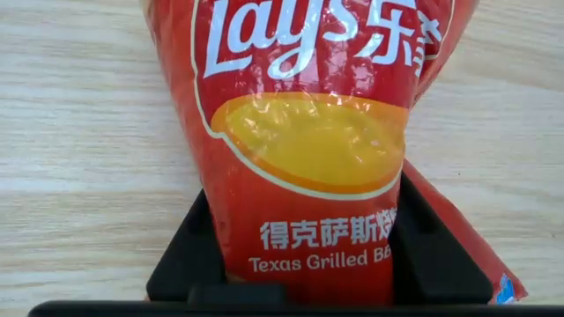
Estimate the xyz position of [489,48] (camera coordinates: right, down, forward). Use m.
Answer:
(0.158, -0.082, 0.214)

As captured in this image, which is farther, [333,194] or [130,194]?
[130,194]

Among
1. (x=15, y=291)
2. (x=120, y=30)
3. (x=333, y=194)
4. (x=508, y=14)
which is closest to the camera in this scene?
(x=333, y=194)

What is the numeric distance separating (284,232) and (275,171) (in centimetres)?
1.5

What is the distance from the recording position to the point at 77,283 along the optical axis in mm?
136

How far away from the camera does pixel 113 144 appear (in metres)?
0.15

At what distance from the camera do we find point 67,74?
0.16 metres

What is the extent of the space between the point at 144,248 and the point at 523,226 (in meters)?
0.23

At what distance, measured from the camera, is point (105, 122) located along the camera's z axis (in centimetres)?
15.6

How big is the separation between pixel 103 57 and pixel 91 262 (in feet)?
0.37

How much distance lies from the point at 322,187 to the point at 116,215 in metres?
0.12

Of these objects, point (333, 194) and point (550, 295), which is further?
point (550, 295)

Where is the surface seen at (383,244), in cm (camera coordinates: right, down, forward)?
(2.7, 2.3, 7.5)

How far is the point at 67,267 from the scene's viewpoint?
0.14 metres

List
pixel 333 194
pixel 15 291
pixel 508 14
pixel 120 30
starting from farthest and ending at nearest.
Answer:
pixel 508 14 → pixel 120 30 → pixel 15 291 → pixel 333 194

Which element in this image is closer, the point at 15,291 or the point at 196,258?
the point at 196,258

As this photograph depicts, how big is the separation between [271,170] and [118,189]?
0.12m

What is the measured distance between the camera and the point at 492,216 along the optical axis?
0.609 ft

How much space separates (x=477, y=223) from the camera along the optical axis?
0.18 m

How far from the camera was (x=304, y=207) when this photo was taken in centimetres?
6.7

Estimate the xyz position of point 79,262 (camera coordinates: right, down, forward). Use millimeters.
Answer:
(-97, 51, 139)

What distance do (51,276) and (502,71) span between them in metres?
0.31

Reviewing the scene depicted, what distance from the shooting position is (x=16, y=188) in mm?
142
